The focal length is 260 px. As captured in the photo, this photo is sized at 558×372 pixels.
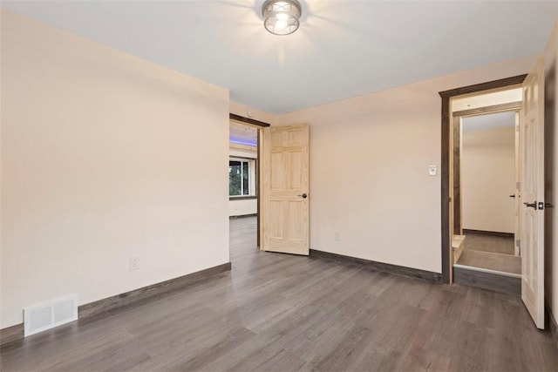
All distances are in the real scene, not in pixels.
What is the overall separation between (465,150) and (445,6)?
16.6 ft

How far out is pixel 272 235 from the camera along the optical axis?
4402 mm

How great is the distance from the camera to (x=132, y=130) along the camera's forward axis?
2506mm

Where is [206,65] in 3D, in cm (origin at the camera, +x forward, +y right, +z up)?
(270, -76, 125)

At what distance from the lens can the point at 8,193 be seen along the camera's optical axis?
1.86 metres

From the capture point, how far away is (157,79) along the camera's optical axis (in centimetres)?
268

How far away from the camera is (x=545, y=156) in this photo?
224cm

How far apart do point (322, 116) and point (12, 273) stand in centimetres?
379

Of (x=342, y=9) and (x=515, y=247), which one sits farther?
(x=515, y=247)

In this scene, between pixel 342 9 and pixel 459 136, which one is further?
pixel 459 136

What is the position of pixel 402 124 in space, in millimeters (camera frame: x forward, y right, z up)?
(3270, 1554, 780)

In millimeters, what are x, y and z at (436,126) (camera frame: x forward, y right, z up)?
(3018, 1829, 689)

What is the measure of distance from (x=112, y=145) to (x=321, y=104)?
2872 millimetres

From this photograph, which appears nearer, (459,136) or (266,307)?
(266,307)

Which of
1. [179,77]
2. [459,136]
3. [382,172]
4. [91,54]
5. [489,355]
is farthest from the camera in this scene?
[459,136]

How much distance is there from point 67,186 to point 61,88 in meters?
0.79

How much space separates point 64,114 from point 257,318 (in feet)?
7.55

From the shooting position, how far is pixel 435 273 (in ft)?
9.84

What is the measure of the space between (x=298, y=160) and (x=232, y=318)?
8.59ft

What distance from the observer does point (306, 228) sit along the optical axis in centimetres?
409

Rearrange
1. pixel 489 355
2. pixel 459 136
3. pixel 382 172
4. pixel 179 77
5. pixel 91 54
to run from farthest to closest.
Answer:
pixel 459 136
pixel 382 172
pixel 179 77
pixel 91 54
pixel 489 355

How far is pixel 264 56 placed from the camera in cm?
248

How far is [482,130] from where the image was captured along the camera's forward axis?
561 cm
